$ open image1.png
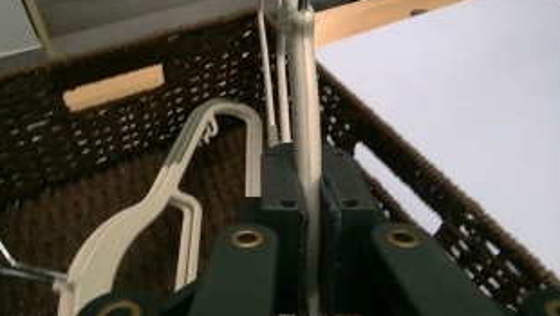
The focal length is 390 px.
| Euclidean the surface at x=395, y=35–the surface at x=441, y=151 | 0.21 m. |
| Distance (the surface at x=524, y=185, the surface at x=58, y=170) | 0.44 m. |
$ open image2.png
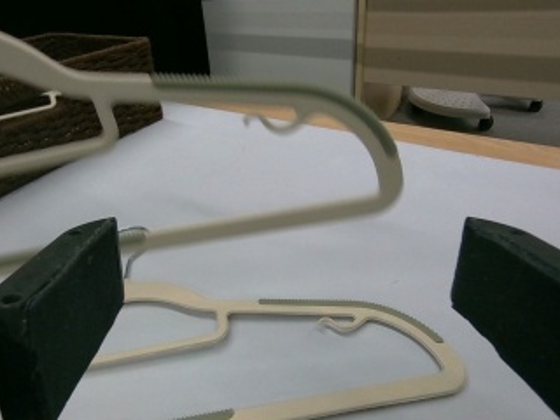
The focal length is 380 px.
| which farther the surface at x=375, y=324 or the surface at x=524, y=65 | The surface at x=524, y=65. |
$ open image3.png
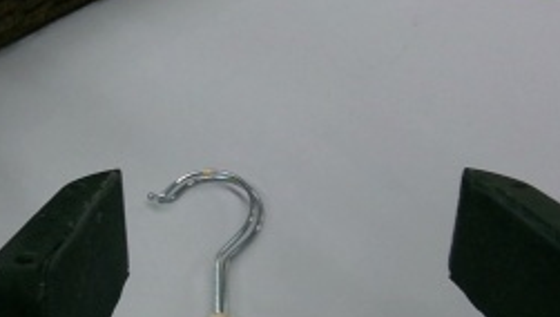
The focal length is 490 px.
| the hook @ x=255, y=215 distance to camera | 0.23 m. |
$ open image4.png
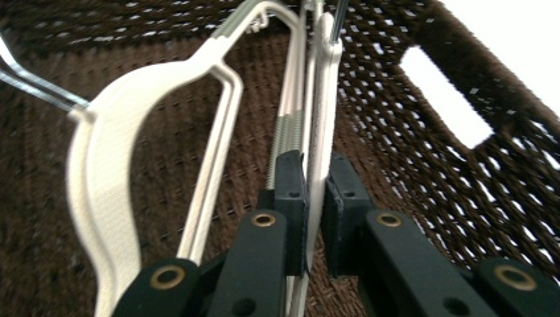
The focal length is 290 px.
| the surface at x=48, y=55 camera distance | 0.23 m. |
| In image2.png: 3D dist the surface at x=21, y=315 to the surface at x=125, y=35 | 1.53 m. |
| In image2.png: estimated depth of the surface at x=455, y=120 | 1.85 m. |
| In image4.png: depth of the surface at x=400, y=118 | 0.22 m. |
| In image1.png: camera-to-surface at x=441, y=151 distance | 0.42 m. |
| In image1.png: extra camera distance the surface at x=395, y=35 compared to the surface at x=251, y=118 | 0.16 m. |
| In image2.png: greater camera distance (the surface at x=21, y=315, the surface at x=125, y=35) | The surface at x=125, y=35. |
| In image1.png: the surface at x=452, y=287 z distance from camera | 0.06 m. |
